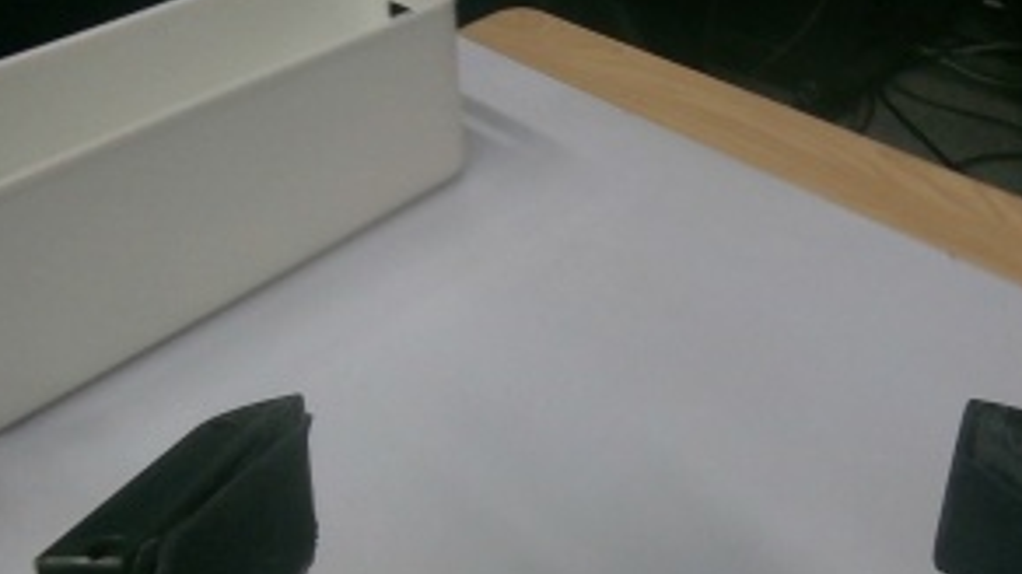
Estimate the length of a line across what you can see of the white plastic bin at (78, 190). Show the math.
Actual span ≈ 13.2 cm
Edge pixels: (90, 32), (187, 321)
Apparent span = √((187 - 90)² + (321 - 32)²) = 305 px
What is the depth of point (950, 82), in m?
1.721
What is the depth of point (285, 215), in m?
0.338
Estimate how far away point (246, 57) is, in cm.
37.8
